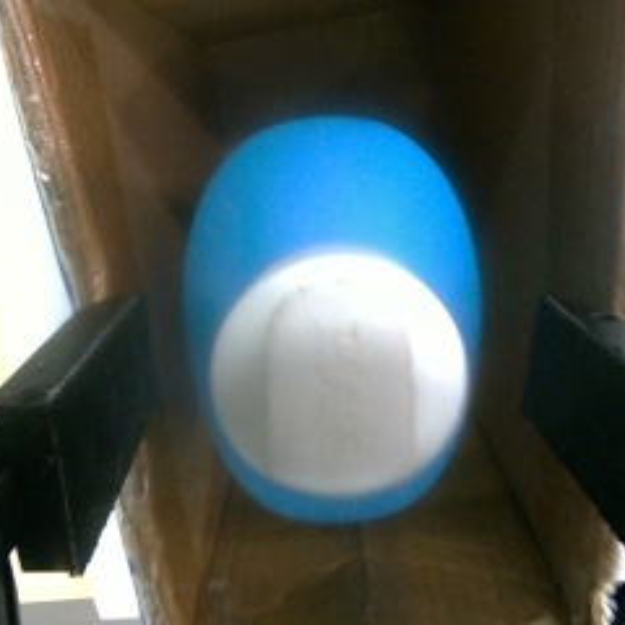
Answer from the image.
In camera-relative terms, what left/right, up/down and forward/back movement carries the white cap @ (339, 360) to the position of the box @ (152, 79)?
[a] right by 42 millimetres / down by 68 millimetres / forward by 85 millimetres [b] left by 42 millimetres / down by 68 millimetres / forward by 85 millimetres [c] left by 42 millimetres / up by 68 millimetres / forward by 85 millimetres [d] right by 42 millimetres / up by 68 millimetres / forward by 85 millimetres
c
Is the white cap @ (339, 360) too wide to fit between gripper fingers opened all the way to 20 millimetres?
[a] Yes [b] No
a
